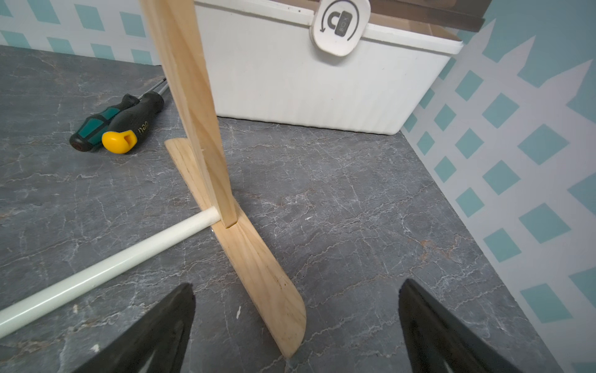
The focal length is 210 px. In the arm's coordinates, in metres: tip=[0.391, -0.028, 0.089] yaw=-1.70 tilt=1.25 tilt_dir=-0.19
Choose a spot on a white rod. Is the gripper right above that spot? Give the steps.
White rod: pixel (96, 274)
Going straight down, the gripper lands at: (276, 333)
Offset right in the picture ~ -0.124 m
Offset up in the picture ~ 0.025 m
Picture right, in the arm's axes = (cos(yaw), sin(yaw)) = (cos(-1.70), sin(-1.70)) = (-0.129, -0.992)
Picture up, in the arm's axes = (-sin(yaw), cos(yaw)) = (0.992, -0.129)
Move = offset right * picture right + offset up * picture up = -0.124 * (-0.129, -0.992) + 0.025 * (0.992, -0.129) = (0.041, 0.120) m
New position = tip + move = (0.391, -0.028) + (0.041, 0.120) = (0.432, 0.092) m
Length of the move = sqrt(0.041**2 + 0.120**2) = 0.127 m
Lined up (within 0.02 m)? 0.127 >= 0.02, so no
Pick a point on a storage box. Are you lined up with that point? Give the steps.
Storage box: pixel (306, 80)
Going straight down, the gripper lands at: (276, 333)
Offset right in the picture ~ 0.015 m
Offset up in the picture ~ 0.236 m
Picture right, in the arm's axes = (cos(yaw), sin(yaw)) = (cos(-1.70), sin(-1.70)) = (-0.129, -0.992)
Picture up, in the arm's axes = (-sin(yaw), cos(yaw)) = (0.992, -0.129)
Move = offset right * picture right + offset up * picture up = 0.015 * (-0.129, -0.992) + 0.236 * (0.992, -0.129) = (0.232, -0.045) m
New position = tip + move = (0.391, -0.028) + (0.232, -0.045) = (0.623, -0.073) m
Length of the move = sqrt(0.232**2 + (-0.045)**2) = 0.236 m
Lined up (within 0.02 m)? 0.236 >= 0.02, so no
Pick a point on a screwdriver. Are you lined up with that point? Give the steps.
Screwdriver: pixel (119, 129)
Going straight down, the gripper lands at: (276, 333)
Offset right in the picture ~ -0.175 m
Offset up in the picture ~ 0.154 m
Picture right, in the arm's axes = (cos(yaw), sin(yaw)) = (cos(-1.70), sin(-1.70)) = (-0.129, -0.992)
Picture up, in the arm's axes = (-sin(yaw), cos(yaw)) = (0.992, -0.129)
Move = offset right * picture right + offset up * picture up = -0.175 * (-0.129, -0.992) + 0.154 * (0.992, -0.129) = (0.175, 0.154) m
New position = tip + move = (0.391, -0.028) + (0.175, 0.154) = (0.566, 0.126) m
Length of the move = sqrt(0.175**2 + 0.154**2) = 0.233 m
Lined up (within 0.02 m)? 0.233 >= 0.02, so no
